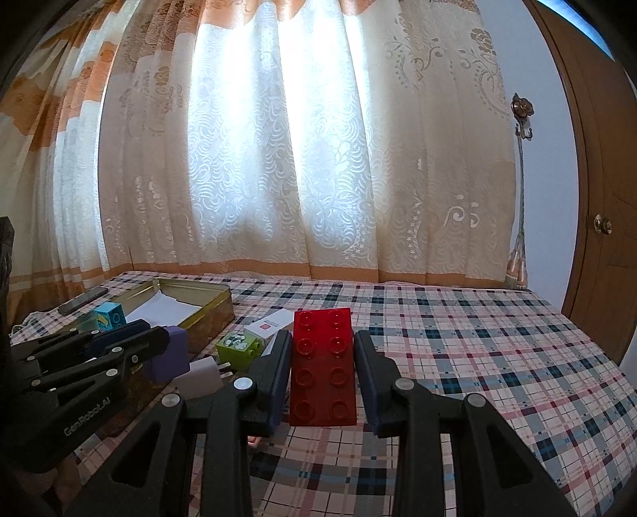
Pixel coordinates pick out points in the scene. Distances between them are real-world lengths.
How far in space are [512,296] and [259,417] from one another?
1.810ft

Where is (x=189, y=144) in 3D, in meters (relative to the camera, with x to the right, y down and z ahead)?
(-0.306, -0.301, 0.448)

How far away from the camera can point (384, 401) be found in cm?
7.1

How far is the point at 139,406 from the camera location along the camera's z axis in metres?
0.17

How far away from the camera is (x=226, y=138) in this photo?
48.5cm

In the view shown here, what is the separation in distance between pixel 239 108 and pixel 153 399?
1.851 feet

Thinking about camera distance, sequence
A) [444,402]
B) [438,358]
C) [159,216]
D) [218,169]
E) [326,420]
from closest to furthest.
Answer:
[444,402] < [326,420] < [438,358] < [218,169] < [159,216]

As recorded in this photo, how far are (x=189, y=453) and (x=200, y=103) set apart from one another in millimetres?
633

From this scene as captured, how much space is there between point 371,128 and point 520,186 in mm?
386

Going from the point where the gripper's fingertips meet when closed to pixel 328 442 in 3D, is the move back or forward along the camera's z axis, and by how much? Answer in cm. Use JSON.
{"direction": "forward", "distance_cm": 3.7}

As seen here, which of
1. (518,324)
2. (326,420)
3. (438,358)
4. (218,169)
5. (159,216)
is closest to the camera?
(326,420)

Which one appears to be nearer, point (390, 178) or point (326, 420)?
point (326, 420)

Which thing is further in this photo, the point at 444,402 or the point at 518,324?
the point at 518,324

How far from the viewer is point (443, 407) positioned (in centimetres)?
6.6

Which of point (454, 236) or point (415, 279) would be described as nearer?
point (454, 236)

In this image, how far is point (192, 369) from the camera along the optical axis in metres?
0.20

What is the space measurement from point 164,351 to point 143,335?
0.83 inches

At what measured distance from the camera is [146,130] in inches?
17.92

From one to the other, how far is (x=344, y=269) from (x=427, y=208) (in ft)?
0.71

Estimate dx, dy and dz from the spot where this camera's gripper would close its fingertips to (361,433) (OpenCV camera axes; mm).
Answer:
(33, 99, 44)

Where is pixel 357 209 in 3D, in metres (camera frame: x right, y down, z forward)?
(0.070, -0.125, 0.460)

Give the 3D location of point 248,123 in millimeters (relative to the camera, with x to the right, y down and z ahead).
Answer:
(-160, -329, 446)

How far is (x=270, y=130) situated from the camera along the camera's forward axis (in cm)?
41.9

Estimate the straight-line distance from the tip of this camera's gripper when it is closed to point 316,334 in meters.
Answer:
0.01

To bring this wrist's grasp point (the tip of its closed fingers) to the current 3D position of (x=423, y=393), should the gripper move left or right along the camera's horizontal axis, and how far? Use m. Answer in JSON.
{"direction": "right", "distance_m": 0.034}

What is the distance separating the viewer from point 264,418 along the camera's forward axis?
65 millimetres

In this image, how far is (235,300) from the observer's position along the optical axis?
44.2 cm
